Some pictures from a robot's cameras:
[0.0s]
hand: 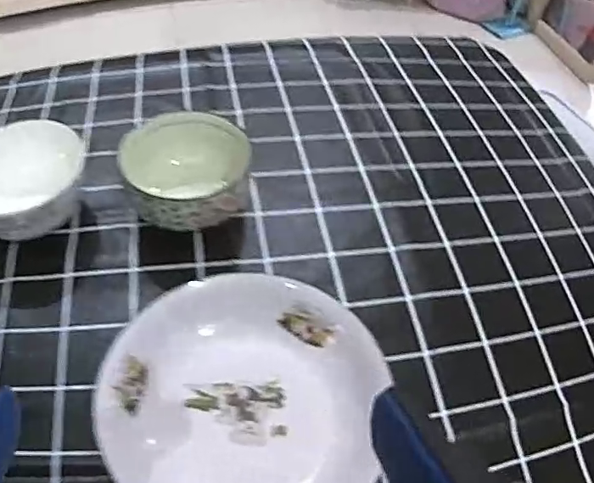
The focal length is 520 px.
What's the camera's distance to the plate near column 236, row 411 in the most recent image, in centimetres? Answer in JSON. {"estimate_cm": 31.1}
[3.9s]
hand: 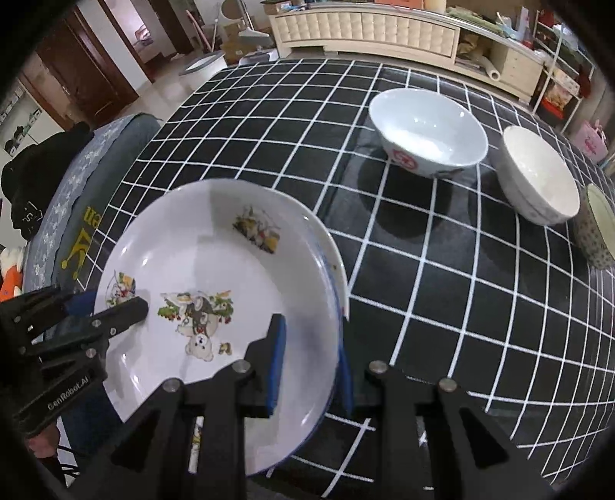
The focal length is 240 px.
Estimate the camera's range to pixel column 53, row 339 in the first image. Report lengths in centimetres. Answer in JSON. {"estimate_cm": 33.2}
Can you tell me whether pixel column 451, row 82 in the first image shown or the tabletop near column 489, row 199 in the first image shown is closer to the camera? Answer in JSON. {"estimate": "tabletop near column 489, row 199 in the first image shown"}
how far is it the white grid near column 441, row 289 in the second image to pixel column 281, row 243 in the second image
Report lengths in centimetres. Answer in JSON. {"estimate_cm": 13.3}
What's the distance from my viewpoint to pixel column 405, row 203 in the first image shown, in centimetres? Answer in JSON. {"estimate_cm": 45.0}
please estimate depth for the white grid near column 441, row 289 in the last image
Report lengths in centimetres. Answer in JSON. {"estimate_cm": 16.6}
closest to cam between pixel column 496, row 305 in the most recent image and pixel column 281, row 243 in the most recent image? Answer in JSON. {"estimate": "pixel column 281, row 243 in the most recent image"}
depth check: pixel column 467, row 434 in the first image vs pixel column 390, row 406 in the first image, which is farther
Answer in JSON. {"estimate": "pixel column 467, row 434 in the first image"}
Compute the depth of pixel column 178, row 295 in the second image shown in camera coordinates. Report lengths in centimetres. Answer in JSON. {"estimate_cm": 14.1}
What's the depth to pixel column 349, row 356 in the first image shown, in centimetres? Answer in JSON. {"estimate_cm": 32.7}
